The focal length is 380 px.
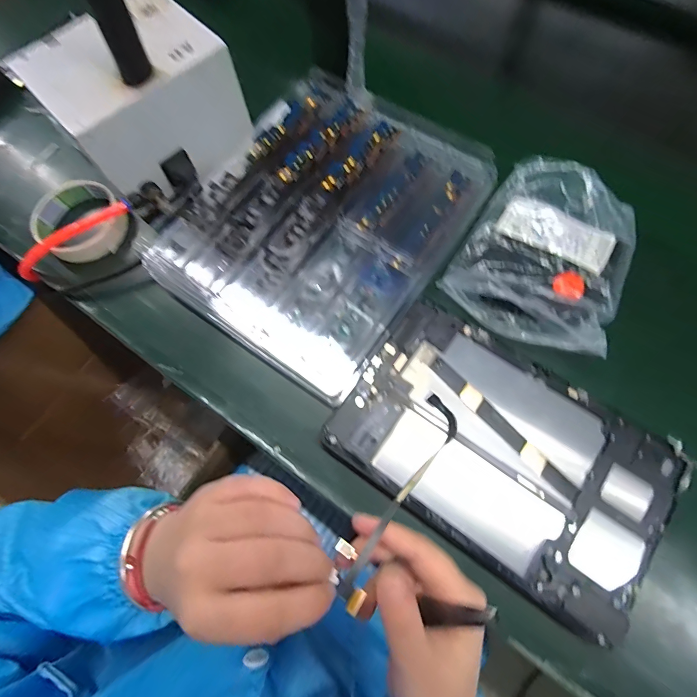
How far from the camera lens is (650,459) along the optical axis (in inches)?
11.02

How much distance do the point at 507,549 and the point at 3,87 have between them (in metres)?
0.742

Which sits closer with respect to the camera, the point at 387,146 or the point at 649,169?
the point at 387,146

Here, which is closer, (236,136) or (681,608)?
(681,608)

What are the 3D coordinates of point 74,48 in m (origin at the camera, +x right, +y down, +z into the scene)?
(-0.256, -0.280, 0.352)

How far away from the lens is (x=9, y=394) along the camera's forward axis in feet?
2.206

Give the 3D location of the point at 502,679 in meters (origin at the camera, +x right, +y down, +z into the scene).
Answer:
(0.342, 0.737, 0.840)

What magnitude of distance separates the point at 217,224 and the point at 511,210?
0.273 m

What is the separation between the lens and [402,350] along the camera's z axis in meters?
0.314

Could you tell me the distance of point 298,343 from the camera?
0.323 m

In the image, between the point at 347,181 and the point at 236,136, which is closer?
the point at 347,181

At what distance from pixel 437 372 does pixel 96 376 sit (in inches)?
31.05

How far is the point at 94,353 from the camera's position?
77.8cm

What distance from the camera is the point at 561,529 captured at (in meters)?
0.271

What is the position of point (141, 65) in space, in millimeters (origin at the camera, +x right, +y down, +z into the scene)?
(-175, -239, 319)

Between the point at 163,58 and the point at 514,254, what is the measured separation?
352 millimetres

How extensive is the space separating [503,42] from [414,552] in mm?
1056

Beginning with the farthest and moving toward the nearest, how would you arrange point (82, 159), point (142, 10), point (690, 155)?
point (690, 155) → point (82, 159) → point (142, 10)

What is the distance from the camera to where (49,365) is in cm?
71.0

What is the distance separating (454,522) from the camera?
276 millimetres

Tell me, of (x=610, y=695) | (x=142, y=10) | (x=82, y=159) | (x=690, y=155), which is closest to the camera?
(x=610, y=695)

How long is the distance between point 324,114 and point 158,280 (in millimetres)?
231

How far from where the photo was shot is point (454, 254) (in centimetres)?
36.2
